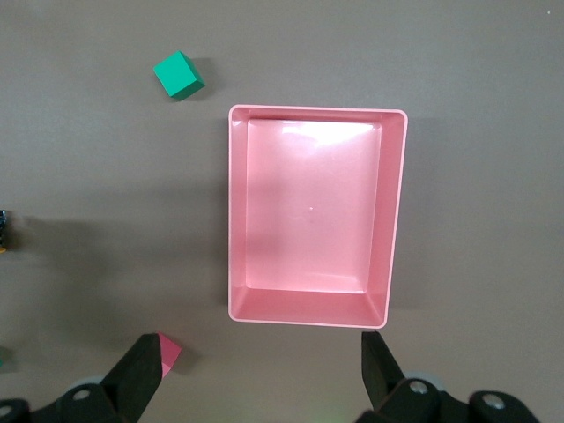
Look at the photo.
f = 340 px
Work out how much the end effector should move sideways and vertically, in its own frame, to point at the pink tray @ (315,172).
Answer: Right 2.7in, up 3.1in.
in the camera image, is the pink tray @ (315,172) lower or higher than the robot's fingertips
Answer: Higher.
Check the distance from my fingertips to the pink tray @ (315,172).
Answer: About 17.0in.
